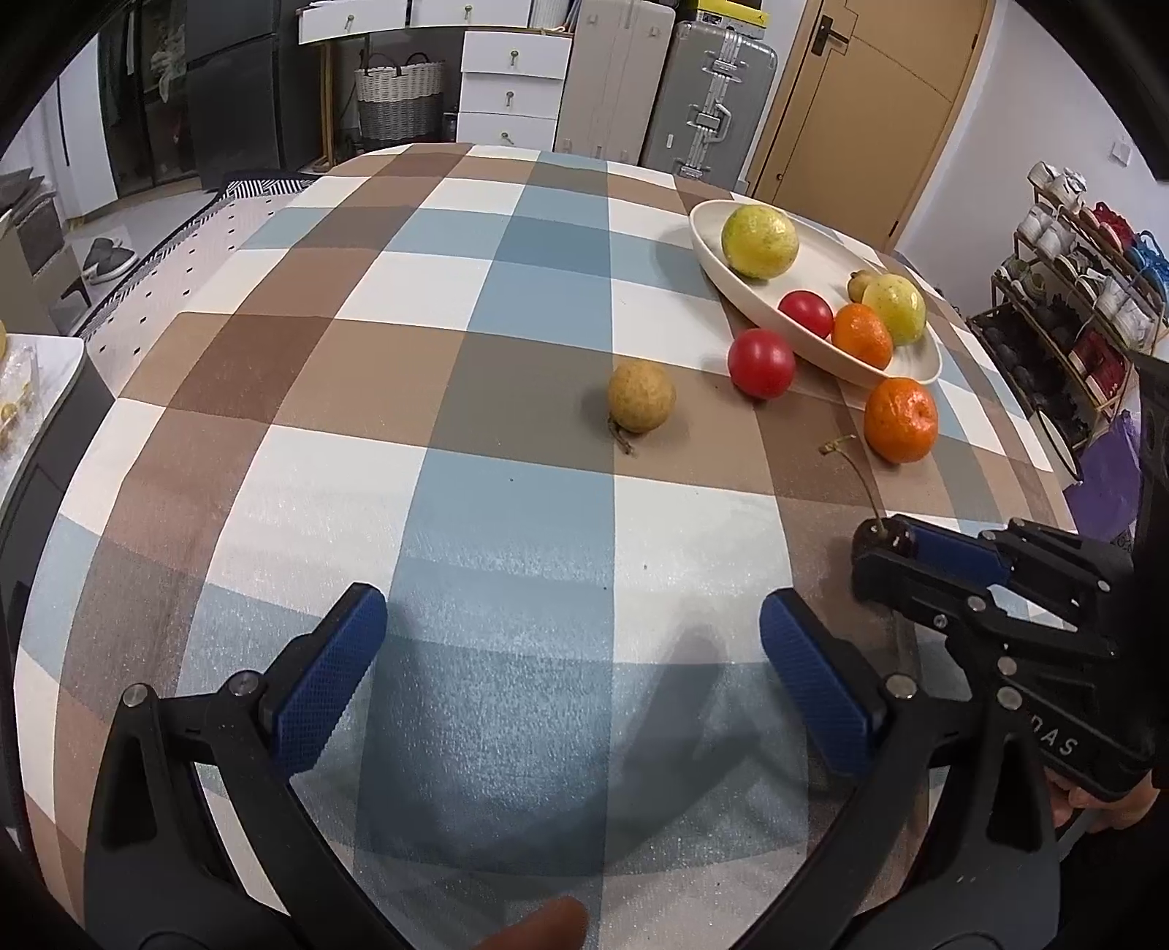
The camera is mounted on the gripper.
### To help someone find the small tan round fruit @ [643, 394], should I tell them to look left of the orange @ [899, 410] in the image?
yes

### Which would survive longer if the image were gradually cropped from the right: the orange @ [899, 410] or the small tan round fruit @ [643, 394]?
the small tan round fruit

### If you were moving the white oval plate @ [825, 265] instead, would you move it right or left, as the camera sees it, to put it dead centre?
left

